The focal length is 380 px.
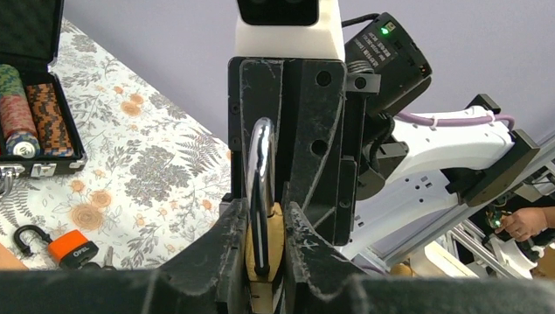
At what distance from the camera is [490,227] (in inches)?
54.20

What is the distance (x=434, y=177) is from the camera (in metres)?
0.499

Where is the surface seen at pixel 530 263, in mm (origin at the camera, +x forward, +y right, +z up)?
(1336, 901, -380)

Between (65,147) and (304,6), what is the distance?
0.482 m

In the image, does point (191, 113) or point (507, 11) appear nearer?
point (507, 11)

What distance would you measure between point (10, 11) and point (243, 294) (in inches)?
26.46

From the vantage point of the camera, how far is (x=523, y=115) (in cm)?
70.5

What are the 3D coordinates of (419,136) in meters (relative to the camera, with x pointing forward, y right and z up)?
(0.374, 0.140, 0.020)

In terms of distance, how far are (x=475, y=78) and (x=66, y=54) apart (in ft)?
2.588

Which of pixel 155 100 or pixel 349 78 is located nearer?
pixel 349 78

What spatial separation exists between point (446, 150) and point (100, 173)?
498 millimetres

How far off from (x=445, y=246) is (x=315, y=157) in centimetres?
116.7

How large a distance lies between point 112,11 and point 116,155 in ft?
1.226

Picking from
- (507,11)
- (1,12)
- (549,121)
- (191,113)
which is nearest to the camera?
(1,12)

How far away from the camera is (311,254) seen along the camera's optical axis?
90mm

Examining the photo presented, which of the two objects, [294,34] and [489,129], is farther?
[489,129]

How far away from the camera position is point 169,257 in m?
0.561

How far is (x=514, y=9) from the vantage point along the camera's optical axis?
638mm

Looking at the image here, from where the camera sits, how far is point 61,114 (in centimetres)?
58.4

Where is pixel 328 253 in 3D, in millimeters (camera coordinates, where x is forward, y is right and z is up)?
(92, 12, -23)

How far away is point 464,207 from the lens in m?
0.788

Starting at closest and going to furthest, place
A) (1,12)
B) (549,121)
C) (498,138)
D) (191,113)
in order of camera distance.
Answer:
1. (498,138)
2. (1,12)
3. (549,121)
4. (191,113)

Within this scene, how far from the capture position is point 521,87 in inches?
26.99
